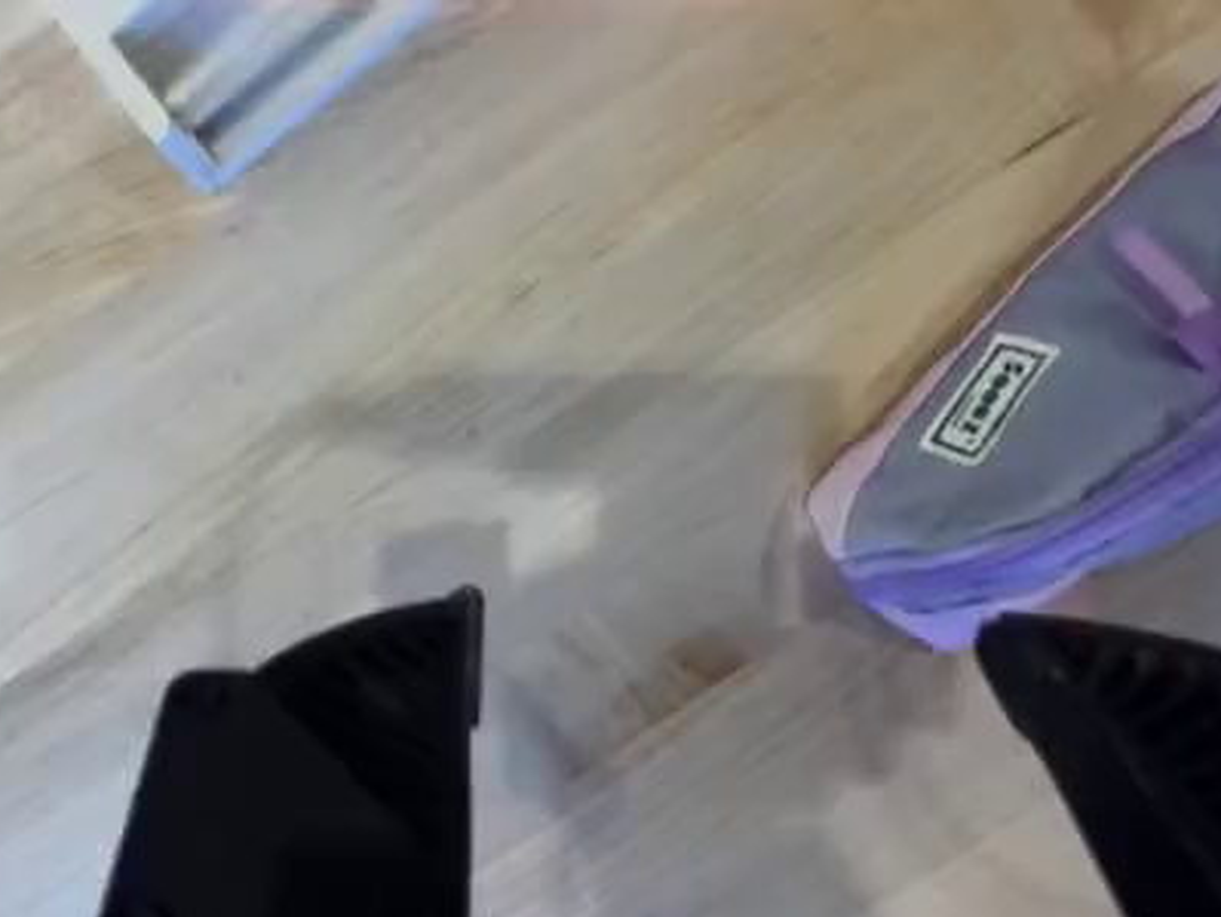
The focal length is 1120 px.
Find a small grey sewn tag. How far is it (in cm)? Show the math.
Position in the image: (964, 433)
Edges: (946, 458), (1030, 341)
Span in pixels = √((1030 - 946)² + (458 - 341)²) = 144 px
Actual span ≈ 4.1 cm
Depth = focal length × actual span / span in pixels = 1120 × 4.1 / 144 = 31.9 cm
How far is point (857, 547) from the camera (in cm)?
34.2
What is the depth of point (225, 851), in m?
0.124
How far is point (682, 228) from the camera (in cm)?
37.6
